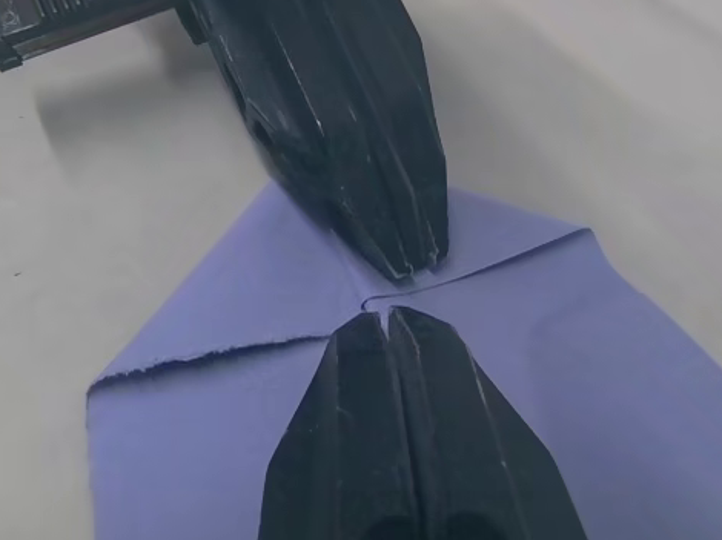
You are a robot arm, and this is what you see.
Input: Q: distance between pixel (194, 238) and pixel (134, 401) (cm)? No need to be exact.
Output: 4
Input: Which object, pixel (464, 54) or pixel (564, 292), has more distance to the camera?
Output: pixel (464, 54)
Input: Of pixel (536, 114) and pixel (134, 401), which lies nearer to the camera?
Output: pixel (134, 401)
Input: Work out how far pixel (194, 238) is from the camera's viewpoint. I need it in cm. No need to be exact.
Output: 12
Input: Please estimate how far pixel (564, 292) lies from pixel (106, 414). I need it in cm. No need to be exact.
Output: 8
